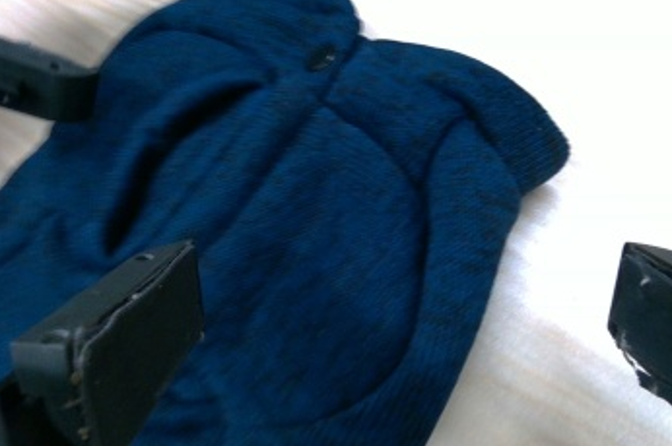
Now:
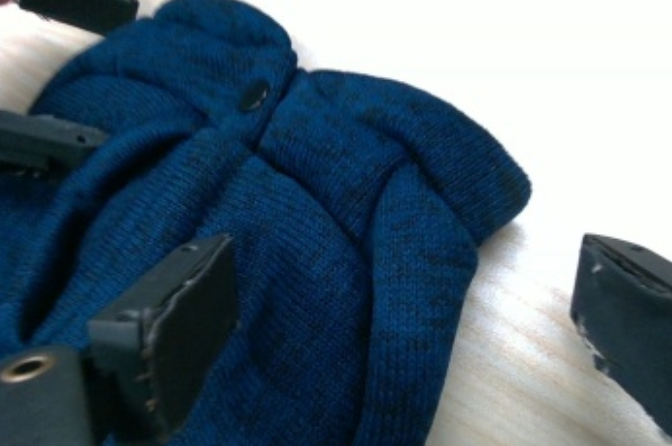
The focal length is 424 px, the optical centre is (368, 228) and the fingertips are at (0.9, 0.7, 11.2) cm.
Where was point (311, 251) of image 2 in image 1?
[378, 187]
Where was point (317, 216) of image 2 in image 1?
[383, 159]
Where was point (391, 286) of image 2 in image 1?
[448, 220]
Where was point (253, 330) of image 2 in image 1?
[320, 254]
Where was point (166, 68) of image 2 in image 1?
[238, 28]
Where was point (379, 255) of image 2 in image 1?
[439, 195]
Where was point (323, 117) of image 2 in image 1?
[390, 77]
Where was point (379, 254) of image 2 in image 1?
[438, 194]
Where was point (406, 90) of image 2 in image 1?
[465, 58]
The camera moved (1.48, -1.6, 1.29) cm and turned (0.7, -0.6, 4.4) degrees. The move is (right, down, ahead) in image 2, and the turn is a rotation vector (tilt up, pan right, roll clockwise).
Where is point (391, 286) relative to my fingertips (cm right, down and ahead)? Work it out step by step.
In image 1: (448, 220)
Lens distortion: small
Without the rotation = (448, 220) rotated by (-0.7, 0.6, -4.4) degrees = (452, 219)
Shift in y = 219 - 286 = -67 px
Pixels from centre = 219 - 228 = -9 px
Depth = (focal length * move down - pixels from centre * move ahead) / shift = (424 * (-1.6) - (-9) * 1.29) / (-67) = (-678.4 - (-11.61)) / (-67) = -666.79 / (-67) = 10.0 cm
Right of the camera = (x - centre x) * depth / focal length = (391 - 368) * 10.0 / 424 = 0.5 cm
Down from the camera = (y - centre y) * depth / focal length = (286 - 228) * 10.0 / 424 = 1.4 cm
Offset = (right, down, depth) - fingertips = (0.5, 1.4, 10.0) - (0.9, 0.7, 11.2) = (-0.4, 0.7, -1.2) cm
Is that point where the fingertips would close? yes
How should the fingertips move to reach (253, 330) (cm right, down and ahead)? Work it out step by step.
In image 1: (320, 254)
Lens distortion: small
Without the rotation = (320, 254) rotated by (-0.7, 0.6, -4.4) degrees = (327, 263)
Shift in x = 327 - 253 = 74 px
Pixels from centre = 327 - 368 = -41 px
Depth = (focal length * move right - pixels from centre * move ahead) / shift = (424 * 1.48 - (-41) * 1.29) / 74 = (627.52 - (-52.89)) / 74 = 680.41 / 74 = 9.2 cm
Right of the camera = (x - centre x) * depth / focal length = (253 - 368) * 9.2 / 424 = -2.5 cm
Down from the camera = (y - centre y) * depth / focal length = (330 - 228) * 9.2 / 424 = 2.2 cm
Offset = (right, down, depth) - fingertips = (-2.5, 2.2, 9.2) - (0.9, 0.7, 11.2) = (-3.4, 1.5, -2.0) cm
Is that point where the fingertips would close? maybe
